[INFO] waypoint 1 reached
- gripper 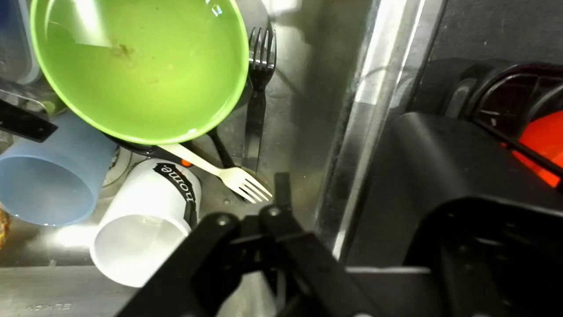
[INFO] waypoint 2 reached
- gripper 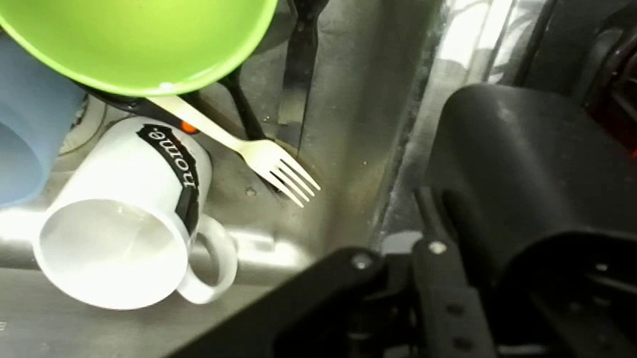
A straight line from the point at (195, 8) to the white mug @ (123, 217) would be 131mm long.
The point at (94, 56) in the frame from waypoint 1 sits 261mm from the camera.
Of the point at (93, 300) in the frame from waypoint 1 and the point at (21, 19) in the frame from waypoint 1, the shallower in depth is the point at (21, 19) in the frame from waypoint 1.
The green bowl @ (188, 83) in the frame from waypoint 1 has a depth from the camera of 288mm.
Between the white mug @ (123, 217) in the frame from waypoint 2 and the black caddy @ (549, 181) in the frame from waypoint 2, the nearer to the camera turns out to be the black caddy.
